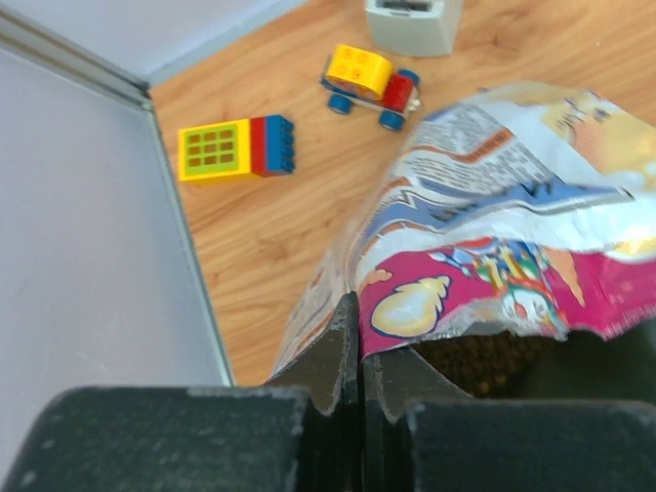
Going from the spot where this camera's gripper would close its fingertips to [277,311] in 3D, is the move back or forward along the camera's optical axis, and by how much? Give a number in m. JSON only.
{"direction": "forward", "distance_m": 0.385}

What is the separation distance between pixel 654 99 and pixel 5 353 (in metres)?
0.624

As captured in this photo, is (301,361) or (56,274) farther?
(56,274)

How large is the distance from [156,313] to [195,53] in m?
0.340

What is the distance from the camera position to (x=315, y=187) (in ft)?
1.724

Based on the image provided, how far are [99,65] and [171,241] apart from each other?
0.777 feet

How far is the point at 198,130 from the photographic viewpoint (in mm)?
547

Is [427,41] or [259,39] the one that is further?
[259,39]

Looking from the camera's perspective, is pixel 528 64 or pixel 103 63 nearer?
pixel 528 64

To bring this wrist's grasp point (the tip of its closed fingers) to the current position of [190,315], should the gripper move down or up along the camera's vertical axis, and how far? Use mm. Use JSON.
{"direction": "down", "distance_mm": 70}

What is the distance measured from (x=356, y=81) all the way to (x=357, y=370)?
0.386 metres

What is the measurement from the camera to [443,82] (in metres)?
0.479

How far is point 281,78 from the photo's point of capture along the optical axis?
0.549m

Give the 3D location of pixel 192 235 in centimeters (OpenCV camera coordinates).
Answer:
(-17.2, -1.4, 58.2)

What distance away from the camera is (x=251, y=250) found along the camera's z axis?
0.551 m

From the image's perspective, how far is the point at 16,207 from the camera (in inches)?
17.21

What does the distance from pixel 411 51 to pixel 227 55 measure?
24.1cm

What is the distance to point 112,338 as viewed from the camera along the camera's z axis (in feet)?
1.562

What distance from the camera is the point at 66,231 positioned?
1.555 ft

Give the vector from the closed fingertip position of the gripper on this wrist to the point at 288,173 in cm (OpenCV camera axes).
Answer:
(-5.7, -10.5, 38.8)

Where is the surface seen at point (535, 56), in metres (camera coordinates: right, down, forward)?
(0.217, -0.198, 0.445)

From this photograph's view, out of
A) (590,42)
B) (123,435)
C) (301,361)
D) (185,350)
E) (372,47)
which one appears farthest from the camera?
(185,350)

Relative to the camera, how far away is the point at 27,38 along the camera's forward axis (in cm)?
50.1

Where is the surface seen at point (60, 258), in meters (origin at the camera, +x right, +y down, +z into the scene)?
(-0.262, 0.013, 0.457)

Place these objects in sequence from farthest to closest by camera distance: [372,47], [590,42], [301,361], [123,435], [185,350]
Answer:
[185,350] > [372,47] > [590,42] > [301,361] > [123,435]

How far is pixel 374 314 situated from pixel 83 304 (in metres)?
0.437

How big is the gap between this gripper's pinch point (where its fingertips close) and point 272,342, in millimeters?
404
